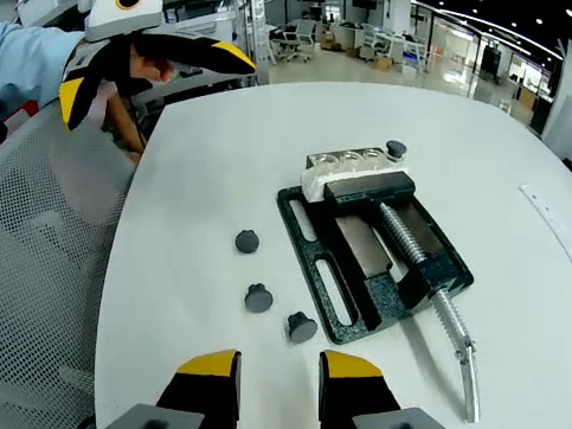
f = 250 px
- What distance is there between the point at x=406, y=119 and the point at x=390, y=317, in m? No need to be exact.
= 0.40
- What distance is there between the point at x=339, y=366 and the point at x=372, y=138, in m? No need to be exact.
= 0.32
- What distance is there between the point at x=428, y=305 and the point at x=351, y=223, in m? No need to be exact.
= 0.08
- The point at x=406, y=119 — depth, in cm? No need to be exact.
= 41
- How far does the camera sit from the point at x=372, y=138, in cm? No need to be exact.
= 34
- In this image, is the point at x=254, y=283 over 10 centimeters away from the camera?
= Yes.
